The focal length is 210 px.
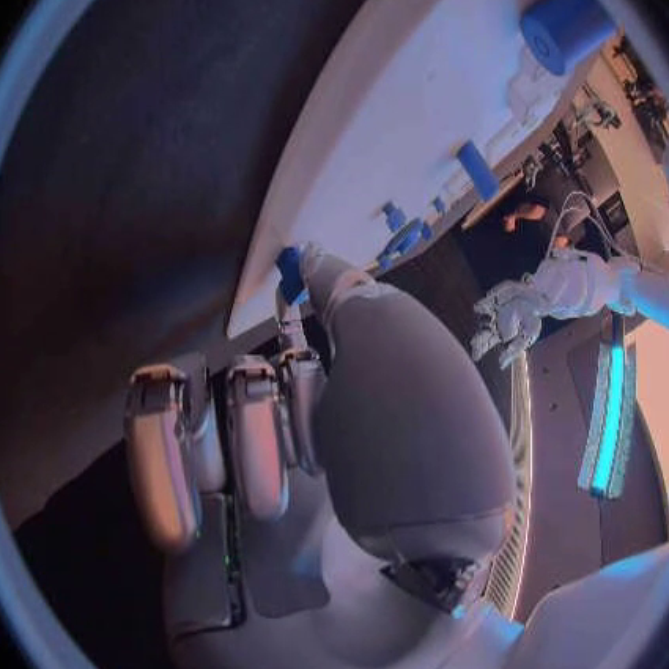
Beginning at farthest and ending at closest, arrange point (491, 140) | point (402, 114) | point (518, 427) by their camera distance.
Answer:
point (518, 427), point (491, 140), point (402, 114)

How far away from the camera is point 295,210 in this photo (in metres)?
0.083

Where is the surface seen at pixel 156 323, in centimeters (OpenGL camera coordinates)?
(-10.3, 0.5, -9.8)

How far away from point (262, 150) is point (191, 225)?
0.037 metres

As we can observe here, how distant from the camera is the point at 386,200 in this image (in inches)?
5.02

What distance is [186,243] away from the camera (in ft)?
0.248

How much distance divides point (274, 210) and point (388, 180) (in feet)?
0.210

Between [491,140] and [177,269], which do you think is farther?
[491,140]

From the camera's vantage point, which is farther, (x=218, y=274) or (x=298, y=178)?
(x=218, y=274)

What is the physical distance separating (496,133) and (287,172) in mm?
238

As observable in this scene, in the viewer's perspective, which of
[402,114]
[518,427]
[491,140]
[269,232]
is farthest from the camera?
[518,427]

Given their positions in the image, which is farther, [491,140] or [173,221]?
[491,140]

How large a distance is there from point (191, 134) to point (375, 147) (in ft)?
0.224

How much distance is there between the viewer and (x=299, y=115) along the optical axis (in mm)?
62

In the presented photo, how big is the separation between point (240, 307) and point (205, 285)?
0.123ft

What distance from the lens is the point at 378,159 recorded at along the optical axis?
0.083m

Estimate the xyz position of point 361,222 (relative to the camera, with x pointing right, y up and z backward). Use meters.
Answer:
(0.017, 0.060, -0.133)

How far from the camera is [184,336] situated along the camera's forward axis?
13.2 cm

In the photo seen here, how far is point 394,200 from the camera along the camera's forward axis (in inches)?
5.34

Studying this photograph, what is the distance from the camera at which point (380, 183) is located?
0.103 metres

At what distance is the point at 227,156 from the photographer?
5.9cm

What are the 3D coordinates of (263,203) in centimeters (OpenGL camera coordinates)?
(-3.3, 4.9, -8.9)

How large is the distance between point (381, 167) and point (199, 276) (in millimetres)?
103
